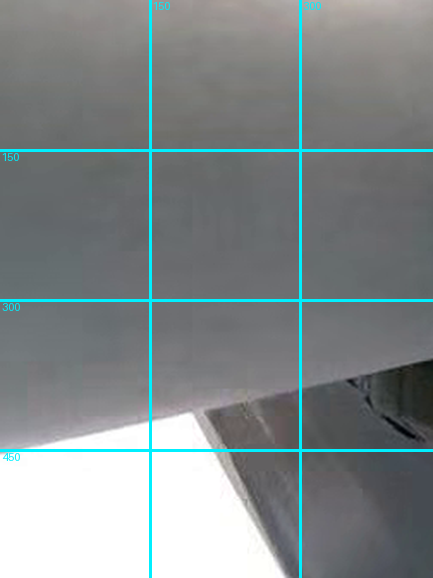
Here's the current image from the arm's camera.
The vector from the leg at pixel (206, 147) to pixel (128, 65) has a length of 7 mm.
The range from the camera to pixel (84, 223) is 40 mm.
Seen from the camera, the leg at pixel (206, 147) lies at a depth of 43 mm.
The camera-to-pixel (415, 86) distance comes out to 49 mm.
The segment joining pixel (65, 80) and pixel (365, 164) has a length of 21 mm.
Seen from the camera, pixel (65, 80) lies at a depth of 39 mm.
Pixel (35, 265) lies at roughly 40 mm from the camera.
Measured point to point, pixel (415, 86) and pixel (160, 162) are 21 mm apart.
